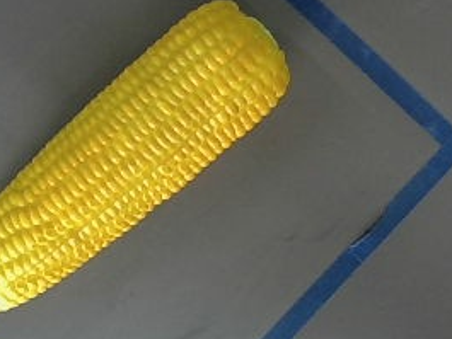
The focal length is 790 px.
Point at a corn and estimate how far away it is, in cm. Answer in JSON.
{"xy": [210, 79], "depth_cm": 29.9}
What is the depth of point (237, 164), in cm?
34.8
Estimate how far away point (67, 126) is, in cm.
31.5
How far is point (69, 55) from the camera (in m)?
0.343
